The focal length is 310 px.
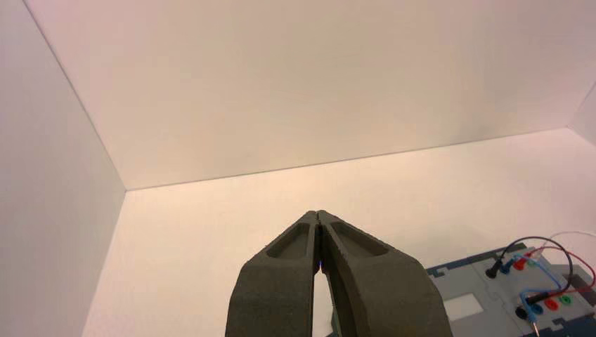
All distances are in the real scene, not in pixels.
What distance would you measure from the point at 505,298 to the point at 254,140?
19.77 inches

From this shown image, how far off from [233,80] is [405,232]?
1.405 feet

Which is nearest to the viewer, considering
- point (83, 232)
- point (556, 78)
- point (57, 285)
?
point (57, 285)

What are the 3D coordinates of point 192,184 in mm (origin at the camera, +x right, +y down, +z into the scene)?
(-237, 33, 688)

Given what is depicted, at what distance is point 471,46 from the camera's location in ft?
1.973

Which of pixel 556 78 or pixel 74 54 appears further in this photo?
pixel 556 78

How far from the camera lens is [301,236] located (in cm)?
10.8

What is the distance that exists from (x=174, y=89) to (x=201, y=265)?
31.9cm

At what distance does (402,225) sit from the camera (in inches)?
23.13

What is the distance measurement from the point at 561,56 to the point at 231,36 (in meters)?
0.702

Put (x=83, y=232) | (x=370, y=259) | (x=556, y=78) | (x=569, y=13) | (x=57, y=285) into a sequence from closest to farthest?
(x=370, y=259)
(x=57, y=285)
(x=83, y=232)
(x=569, y=13)
(x=556, y=78)

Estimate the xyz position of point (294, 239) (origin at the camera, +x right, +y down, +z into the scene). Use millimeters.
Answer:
(-1, 24, 104)

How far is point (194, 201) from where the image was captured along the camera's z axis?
65.0cm

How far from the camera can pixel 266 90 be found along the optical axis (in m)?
0.579

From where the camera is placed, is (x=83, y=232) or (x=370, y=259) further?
(x=83, y=232)

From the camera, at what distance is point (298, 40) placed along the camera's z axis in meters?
0.529

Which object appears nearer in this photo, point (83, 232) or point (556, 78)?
point (83, 232)

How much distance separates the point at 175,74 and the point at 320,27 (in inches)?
10.40

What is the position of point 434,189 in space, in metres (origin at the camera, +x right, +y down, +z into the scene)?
(0.295, 0.043, 0.652)

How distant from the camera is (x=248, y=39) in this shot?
51.2 cm

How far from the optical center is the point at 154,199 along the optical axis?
0.658m

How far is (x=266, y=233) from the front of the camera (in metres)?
0.584

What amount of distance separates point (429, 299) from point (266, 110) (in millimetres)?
565
